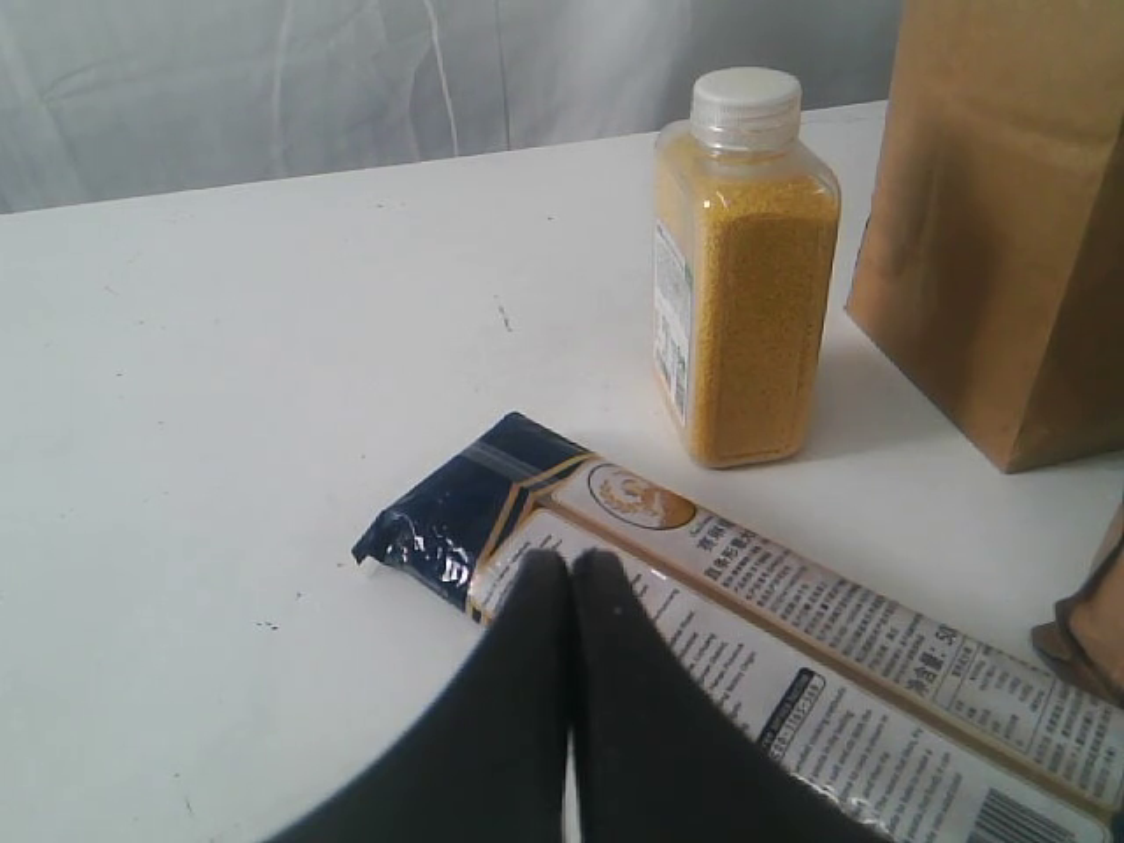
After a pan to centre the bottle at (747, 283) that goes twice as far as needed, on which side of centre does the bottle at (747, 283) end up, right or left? Left
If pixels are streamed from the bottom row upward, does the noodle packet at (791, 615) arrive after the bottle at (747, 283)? No
